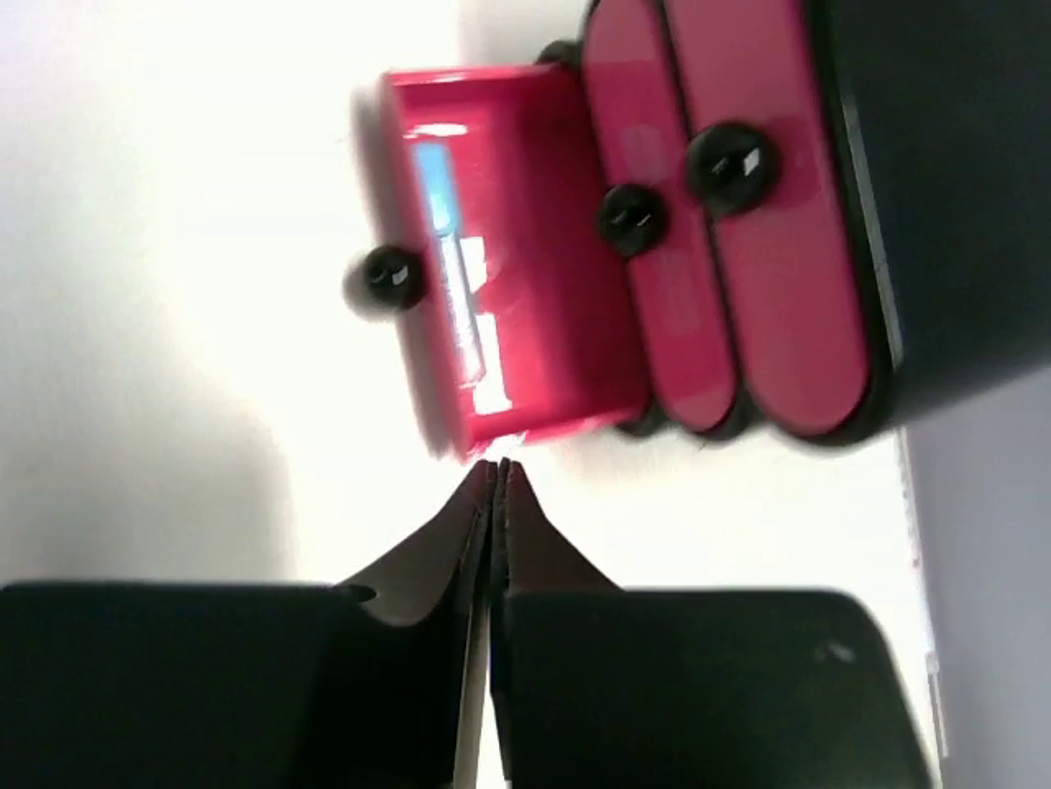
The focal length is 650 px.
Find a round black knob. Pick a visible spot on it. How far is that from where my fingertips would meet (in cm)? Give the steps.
Where the fingertips would meet: pixel (498, 476), depth ≈ 14.9 cm
Round black knob: pixel (731, 160), depth ≈ 20.1 cm
Ahead = object depth - fingertip depth = 20.1 - 14.9 = 5.2 cm
Right of the fingertips ≈ 7.1 cm
Down from the fingertips ≈ -9.3 cm
Straight-line distance = √(ahead² + right² + down²) = √(5.2² + 7.1² + (-9.3)²) = 12.8 cm
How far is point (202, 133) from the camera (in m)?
0.281
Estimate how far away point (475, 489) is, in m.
0.123
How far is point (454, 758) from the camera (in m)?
0.073
